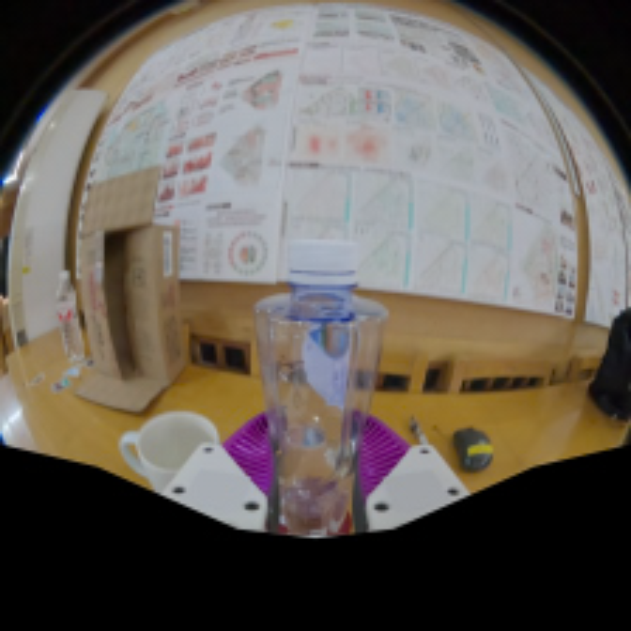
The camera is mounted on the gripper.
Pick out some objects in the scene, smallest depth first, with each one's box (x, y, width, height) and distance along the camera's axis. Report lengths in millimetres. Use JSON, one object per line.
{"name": "white mug", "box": [118, 411, 102, 82], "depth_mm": 168}
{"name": "cardboard box", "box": [76, 169, 110, 242], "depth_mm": 362}

